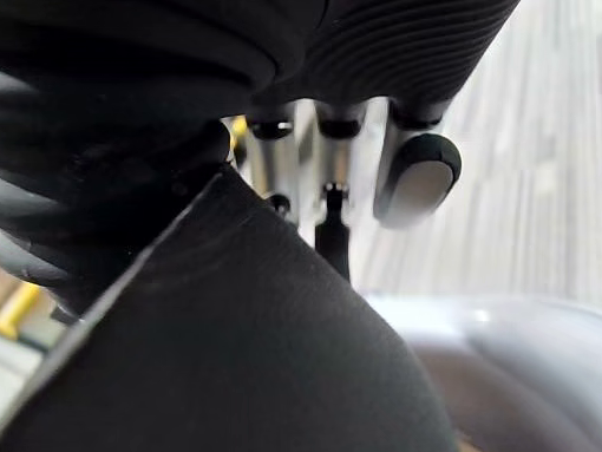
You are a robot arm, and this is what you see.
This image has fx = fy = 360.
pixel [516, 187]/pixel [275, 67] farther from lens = pixel [516, 187]
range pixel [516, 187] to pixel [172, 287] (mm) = 844
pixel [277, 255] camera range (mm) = 65
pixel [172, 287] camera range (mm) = 52
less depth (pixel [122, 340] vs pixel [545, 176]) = pixel [122, 340]
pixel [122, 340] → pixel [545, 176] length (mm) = 847
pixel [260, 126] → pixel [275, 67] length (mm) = 42
